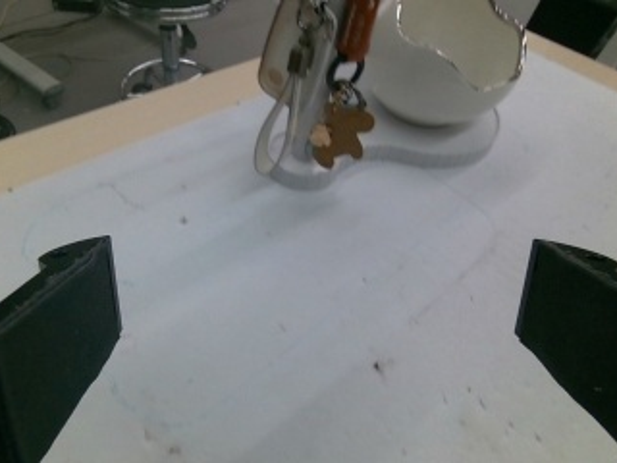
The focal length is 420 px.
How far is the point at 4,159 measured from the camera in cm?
31.2

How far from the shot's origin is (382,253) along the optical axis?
290mm

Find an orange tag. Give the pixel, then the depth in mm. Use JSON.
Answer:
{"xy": [357, 24], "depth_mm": 237}

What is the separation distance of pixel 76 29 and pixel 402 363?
197.2 centimetres

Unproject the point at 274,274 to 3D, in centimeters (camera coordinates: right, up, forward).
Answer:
(-2.2, -2.7, 26.2)

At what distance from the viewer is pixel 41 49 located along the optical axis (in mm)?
1522

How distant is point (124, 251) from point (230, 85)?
0.244 m

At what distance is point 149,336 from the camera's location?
22.1 centimetres

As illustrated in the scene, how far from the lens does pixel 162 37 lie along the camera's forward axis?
1148 millimetres

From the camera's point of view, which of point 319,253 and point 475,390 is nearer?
point 475,390

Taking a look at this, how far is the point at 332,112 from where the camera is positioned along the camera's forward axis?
28.0 cm

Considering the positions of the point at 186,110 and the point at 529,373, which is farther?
the point at 186,110

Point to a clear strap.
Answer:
[276,145]

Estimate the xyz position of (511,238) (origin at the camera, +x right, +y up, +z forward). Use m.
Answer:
(0.151, -0.005, 0.323)

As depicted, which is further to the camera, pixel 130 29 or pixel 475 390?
pixel 130 29

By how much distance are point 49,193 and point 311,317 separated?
197 mm

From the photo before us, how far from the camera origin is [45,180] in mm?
280

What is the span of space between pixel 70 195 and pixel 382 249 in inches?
8.62

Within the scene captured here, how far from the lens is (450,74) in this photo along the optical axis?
31.2 centimetres
